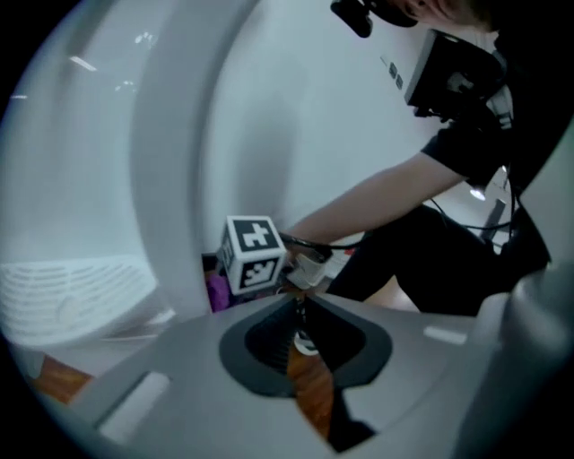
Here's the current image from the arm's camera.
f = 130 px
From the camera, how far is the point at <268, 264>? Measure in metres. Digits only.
0.141
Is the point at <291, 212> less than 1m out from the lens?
Yes
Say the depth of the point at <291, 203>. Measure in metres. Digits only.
0.600
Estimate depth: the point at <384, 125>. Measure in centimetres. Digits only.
64.6
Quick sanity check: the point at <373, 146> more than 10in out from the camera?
Yes
